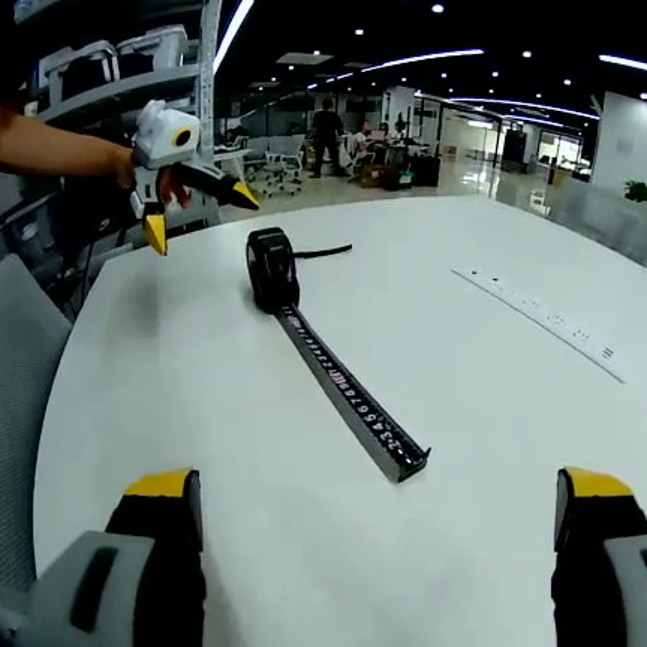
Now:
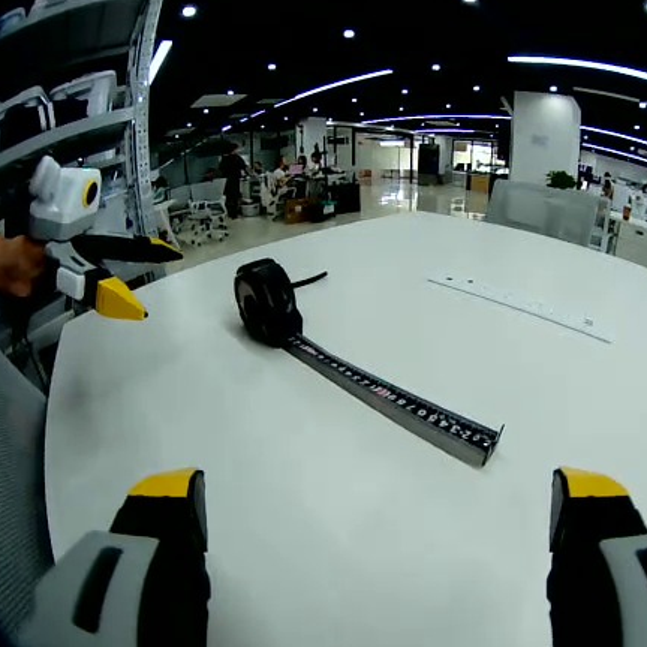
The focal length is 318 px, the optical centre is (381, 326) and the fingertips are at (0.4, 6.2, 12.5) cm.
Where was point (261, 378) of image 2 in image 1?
[249, 342]
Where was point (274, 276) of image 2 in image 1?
[277, 246]
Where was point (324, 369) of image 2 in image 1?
[300, 343]
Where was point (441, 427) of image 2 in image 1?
[373, 430]
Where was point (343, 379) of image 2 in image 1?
[312, 357]
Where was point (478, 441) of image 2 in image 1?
[402, 456]
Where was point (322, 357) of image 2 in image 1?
[303, 331]
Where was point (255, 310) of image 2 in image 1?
[256, 276]
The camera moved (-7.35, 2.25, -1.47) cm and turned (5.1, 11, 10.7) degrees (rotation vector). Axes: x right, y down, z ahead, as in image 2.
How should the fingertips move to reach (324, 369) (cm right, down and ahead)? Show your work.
Same point in image 1: (300, 343)
Lens distortion: small
Without the rotation = (300, 343) rotated by (-5.1, -11, -10.7) degrees = (238, 396)
Parallax in x = 238 - 324 = -86 px
Pixels from centre = 238 - 381 = -143 px
Depth = (focal length * move right - pixels from centre * move ahead) / parallax = (318 * (-7.35) - (-143) * (-1.47)) / (-86) = (-2337.3 - 210.21) / (-86) = -2547.51 / (-86) = 29.6 cm
Right of the camera ≈ -5.5 cm
Down from the camera ≈ 4.1 cm
Offset = (right, down, depth) - fingertips = (-5.5, 4.1, 29.6) - (0.4, 6.2, 12.5) = (-5.9, -2.1, 17.1) cm
Would the fingertips close on that exact spot? no
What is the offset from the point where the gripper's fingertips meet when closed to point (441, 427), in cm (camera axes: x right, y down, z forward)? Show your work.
Same point in image 1: (373, 430)
Lens distortion: small
Without the rotation = (373, 430) rotated by (-5.1, -11, -10.7) degrees = (333, 470)
Parallax in x = 333 - 441 = -108 px
Pixels from centre = 333 - 381 = -48 px
Depth = (focal length * move right - pixels from centre * move ahead) / parallax = (318 * (-7.35) - (-48) * (-1.47)) / (-108) = (-2337.3 - 70.56) / (-108) = -2407.86 / (-108) = 22.3 cm
Right of the camera ≈ 4.4 cm
Down from the camera ≈ 7.5 cm
Offset = (right, down, depth) - fingertips = (4.4, 7.5, 22.3) - (0.4, 6.2, 12.5) = (4.0, 1.3, 9.8) cm
Would the fingertips close on that exact spot? no
